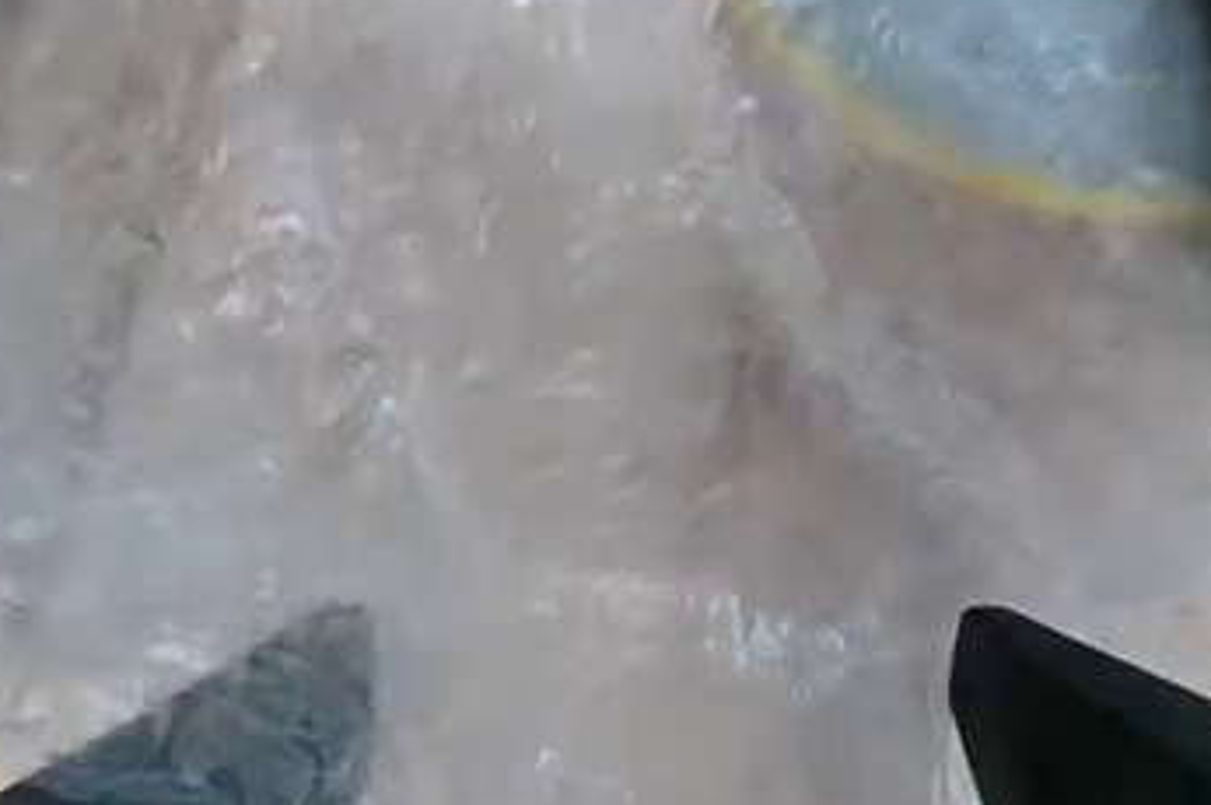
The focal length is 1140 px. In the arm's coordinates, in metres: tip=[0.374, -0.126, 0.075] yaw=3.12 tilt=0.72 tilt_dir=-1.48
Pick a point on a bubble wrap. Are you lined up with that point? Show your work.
Bubble wrap: pixel (358, 281)
Going straight down, the gripper lands at: (685, 747)
Offset right in the picture: about -0.062 m
Offset up in the picture: about 0.091 m
Picture right, in the arm's axes = (cos(yaw), sin(yaw)) = (cos(3.12), sin(3.12)) = (-1.000, 0.022)
Picture up, in the arm's axes = (-sin(yaw), cos(yaw)) = (-0.022, -1.000)
Move = offset right * picture right + offset up * picture up = -0.062 * (-1.000, 0.022) + 0.091 * (-0.022, -1.000) = (0.060, -0.092) m
Goal = tip + move = (0.374, -0.126) + (0.060, -0.092) = (0.434, -0.218) m
Length of the move = sqrt(0.060^2 + (-0.092)^2) = 0.110 m
Lined up (within 0.02 m)? 0.110 >= 0.02, so no
